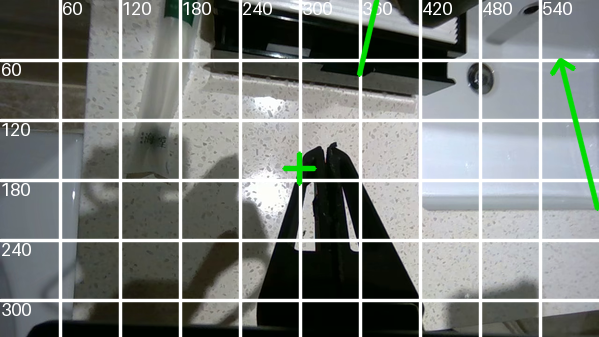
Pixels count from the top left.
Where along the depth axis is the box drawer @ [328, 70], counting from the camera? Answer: approx. 0.260 metres
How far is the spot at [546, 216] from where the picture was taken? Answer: approx. 0.371 metres
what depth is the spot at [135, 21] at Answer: approx. 0.262 metres
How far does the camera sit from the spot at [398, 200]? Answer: approx. 0.320 metres
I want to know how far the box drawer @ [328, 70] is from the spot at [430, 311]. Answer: approx. 0.272 metres
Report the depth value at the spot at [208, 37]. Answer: approx. 0.277 metres
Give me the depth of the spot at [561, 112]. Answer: approx. 0.579 metres
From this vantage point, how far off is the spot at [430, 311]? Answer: approx. 0.323 metres
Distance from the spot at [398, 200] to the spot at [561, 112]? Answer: approx. 0.499 metres
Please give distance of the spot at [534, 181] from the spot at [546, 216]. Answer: approx. 0.219 metres
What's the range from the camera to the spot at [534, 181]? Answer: approx. 0.548 metres
